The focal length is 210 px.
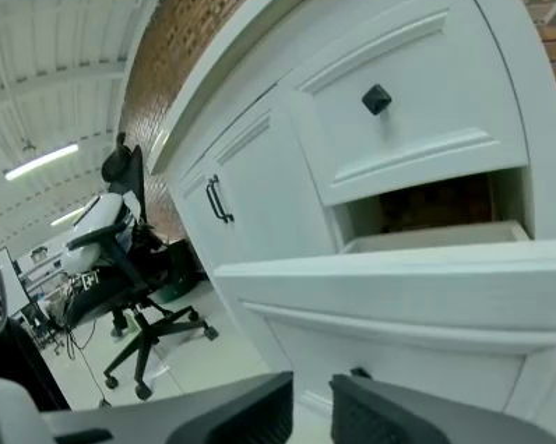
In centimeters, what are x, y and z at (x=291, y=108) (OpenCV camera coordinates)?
(1.7, -18.0, 32.4)

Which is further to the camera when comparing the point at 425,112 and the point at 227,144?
the point at 227,144

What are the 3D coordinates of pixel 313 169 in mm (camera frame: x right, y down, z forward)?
(54, -84, 332)

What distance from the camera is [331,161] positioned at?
30.7 cm

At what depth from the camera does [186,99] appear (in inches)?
17.67

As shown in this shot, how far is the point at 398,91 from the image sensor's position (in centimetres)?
21.4

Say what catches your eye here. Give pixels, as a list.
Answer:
- small dark knob (359, 372)

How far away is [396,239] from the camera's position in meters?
0.271

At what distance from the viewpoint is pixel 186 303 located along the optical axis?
1.590 metres

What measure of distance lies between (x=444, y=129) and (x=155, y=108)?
2.132 metres

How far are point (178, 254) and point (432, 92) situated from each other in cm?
219.4

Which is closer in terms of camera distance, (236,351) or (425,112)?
(425,112)

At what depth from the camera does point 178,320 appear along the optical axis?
3.881ft

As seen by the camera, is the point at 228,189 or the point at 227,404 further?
the point at 228,189

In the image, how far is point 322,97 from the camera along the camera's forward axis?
28.5 centimetres

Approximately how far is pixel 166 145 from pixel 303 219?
0.492 meters

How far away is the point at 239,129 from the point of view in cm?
42.2

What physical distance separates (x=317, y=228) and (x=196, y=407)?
0.329 metres
